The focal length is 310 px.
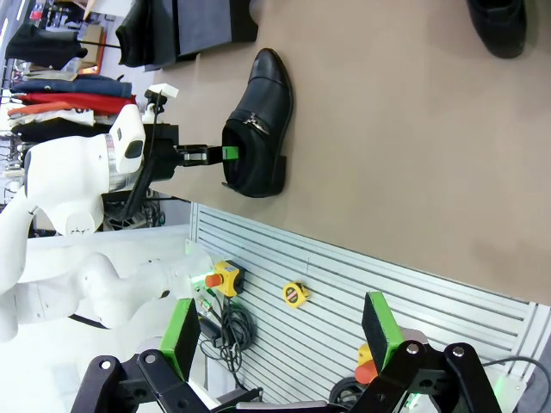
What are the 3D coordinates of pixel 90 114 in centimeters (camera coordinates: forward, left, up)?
(143.5, 100.6, 52.9)

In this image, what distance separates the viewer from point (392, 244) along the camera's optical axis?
1.379 feet

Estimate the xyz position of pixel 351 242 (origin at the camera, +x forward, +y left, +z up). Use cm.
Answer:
(46.7, -11.5, -4.6)

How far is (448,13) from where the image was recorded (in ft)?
1.043

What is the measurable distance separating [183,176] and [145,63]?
36.6cm

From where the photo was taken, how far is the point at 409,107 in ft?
1.259

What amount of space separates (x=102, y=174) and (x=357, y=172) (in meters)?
0.367

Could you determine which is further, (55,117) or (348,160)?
(55,117)

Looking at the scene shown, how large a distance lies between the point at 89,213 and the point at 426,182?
1.536ft

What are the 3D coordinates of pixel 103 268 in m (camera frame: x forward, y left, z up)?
(0.748, 0.466, -0.153)

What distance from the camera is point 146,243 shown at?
196.9 cm

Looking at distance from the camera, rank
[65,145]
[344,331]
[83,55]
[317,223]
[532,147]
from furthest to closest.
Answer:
1. [83,55]
2. [344,331]
3. [317,223]
4. [65,145]
5. [532,147]

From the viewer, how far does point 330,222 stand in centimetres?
49.2

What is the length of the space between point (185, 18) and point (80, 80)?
1156mm

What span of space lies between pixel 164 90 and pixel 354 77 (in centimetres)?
29.1

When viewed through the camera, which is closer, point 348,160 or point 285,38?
point 348,160

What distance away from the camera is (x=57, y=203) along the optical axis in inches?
14.17

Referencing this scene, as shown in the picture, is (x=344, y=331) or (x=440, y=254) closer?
(x=440, y=254)

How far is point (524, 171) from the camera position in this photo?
0.284m

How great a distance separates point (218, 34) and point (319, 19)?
0.710ft

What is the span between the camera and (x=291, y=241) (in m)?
0.744

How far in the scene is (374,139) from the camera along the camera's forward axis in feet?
1.403

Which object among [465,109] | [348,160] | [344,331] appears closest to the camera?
[465,109]
